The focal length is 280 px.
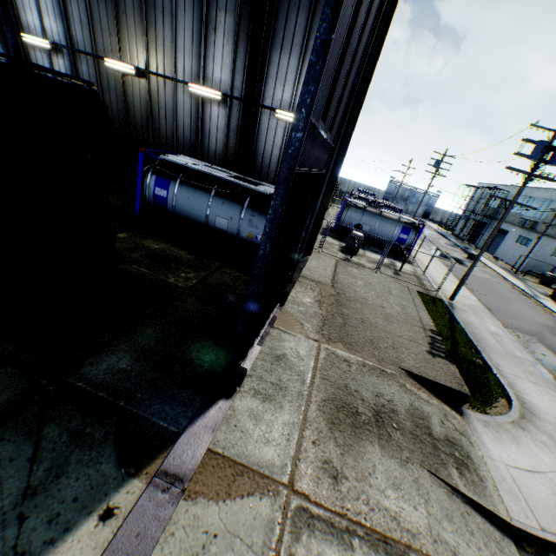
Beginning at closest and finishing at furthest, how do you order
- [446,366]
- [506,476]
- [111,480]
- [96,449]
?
[111,480] < [96,449] < [506,476] < [446,366]

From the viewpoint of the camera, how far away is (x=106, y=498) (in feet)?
11.9

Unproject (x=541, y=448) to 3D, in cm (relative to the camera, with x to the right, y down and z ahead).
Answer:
(711, 460, 749)

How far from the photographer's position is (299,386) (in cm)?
634

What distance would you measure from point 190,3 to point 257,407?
49.7 feet

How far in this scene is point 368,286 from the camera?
44.2ft

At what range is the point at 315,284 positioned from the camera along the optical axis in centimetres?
1183

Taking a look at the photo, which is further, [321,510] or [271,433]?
[271,433]

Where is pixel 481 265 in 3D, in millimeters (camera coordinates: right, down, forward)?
(23702, -1466, 32344)

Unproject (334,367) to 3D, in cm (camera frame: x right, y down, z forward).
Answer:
(149, 235, 728)

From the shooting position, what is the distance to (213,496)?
3.97 m

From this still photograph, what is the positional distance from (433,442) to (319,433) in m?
2.86

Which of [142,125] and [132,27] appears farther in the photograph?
[142,125]

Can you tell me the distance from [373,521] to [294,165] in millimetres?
5464

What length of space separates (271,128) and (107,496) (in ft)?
44.4

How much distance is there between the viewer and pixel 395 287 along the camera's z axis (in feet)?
47.5

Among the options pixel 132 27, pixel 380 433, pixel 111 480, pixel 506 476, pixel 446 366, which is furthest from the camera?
pixel 132 27

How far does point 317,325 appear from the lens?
8922 millimetres

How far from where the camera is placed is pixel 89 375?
5.11 meters

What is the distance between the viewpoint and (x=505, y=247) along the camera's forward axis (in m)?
38.2

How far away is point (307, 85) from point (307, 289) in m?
8.17

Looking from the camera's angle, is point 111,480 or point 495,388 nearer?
point 111,480

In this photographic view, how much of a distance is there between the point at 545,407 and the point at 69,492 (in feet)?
42.8
